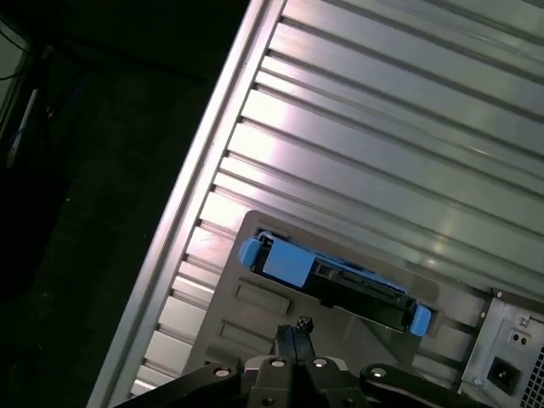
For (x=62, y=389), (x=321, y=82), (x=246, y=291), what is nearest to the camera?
(x=246, y=291)

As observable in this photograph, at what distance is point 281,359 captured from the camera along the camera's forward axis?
0.387 ft

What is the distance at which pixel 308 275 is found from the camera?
0.658 feet

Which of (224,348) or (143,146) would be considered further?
(143,146)

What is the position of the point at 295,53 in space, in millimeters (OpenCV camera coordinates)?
(25, -167, 364)

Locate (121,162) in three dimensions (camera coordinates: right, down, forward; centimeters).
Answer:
(-52.7, -15.7, 116.9)

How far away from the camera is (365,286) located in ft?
0.666

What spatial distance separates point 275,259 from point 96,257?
1150 millimetres

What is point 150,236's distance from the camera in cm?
115.8

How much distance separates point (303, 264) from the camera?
199 mm

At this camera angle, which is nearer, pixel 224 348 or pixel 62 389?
pixel 224 348

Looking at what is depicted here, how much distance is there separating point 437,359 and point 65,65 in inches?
54.33

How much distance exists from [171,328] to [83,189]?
1001mm

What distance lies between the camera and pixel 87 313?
115.6cm

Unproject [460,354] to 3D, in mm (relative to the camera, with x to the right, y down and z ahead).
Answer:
(199, 154, 351)

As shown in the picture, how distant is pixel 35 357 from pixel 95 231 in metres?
0.481

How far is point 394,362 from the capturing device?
348 mm

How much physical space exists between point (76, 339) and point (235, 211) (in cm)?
111.6

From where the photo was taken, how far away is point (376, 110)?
14.21 inches

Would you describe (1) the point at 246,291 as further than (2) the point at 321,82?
No

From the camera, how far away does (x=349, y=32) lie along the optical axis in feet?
1.190

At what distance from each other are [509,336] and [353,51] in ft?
1.081

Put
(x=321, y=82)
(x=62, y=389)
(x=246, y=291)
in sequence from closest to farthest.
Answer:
(x=246, y=291) < (x=321, y=82) < (x=62, y=389)
